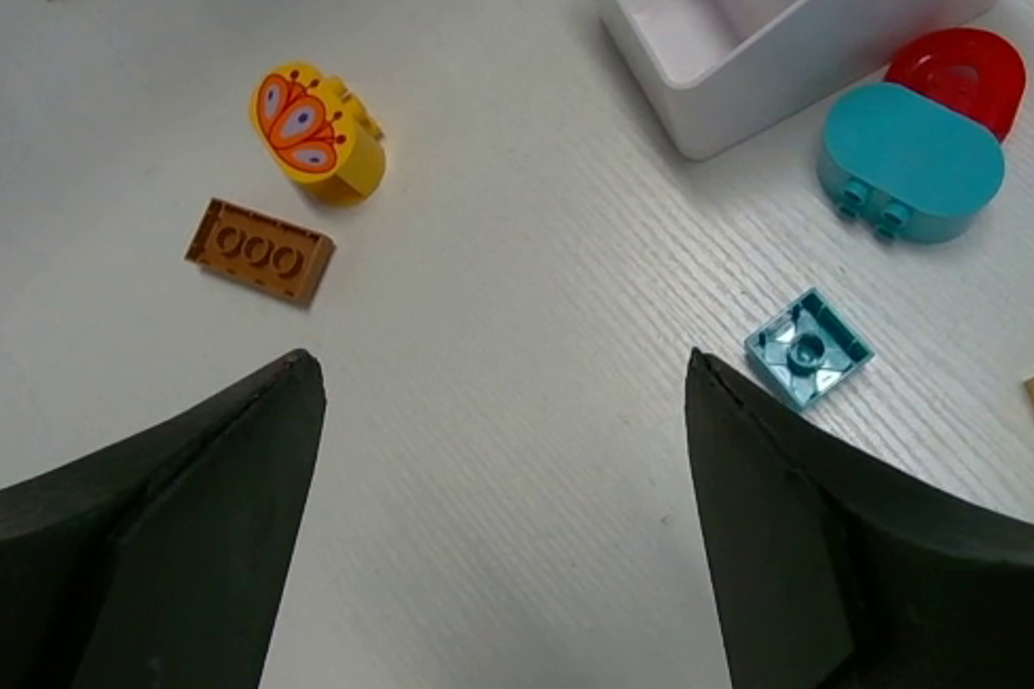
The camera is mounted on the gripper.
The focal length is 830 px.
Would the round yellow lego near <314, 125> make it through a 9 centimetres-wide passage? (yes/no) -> yes
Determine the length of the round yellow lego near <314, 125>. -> 7.0 centimetres
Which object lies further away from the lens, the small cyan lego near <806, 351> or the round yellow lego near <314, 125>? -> the round yellow lego
